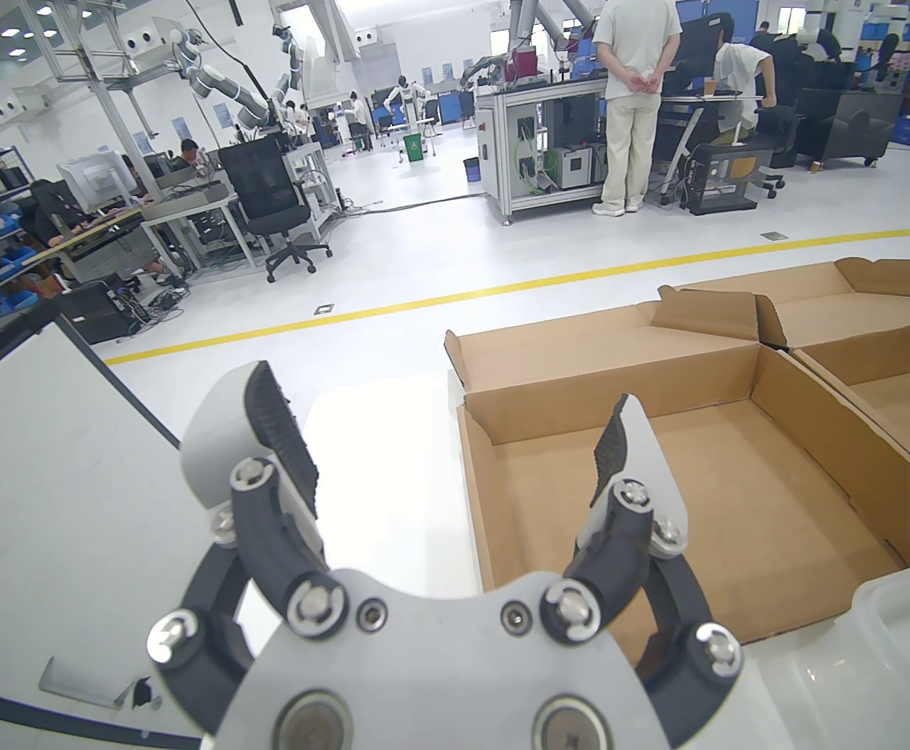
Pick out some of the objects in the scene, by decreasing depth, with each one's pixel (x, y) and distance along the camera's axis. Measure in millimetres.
- black office chair: [431, 112], 5689 mm
- green trash bin: [413, 143], 5460 mm
- blue trash bin: [472, 165], 4076 mm
- white metal workbench: [307, 166], 3513 mm
- computer monitor: [158, 165], 3463 mm
- computer monitor: [97, 180], 2877 mm
- black office chair: [257, 170], 2727 mm
- black computer tower: [97, 312], 2608 mm
- black office chair: [777, 126], 2571 mm
- black computer tower: [718, 177], 2423 mm
- computer monitor: [697, 52], 2169 mm
- open cardboard box: [795, 500], 264 mm

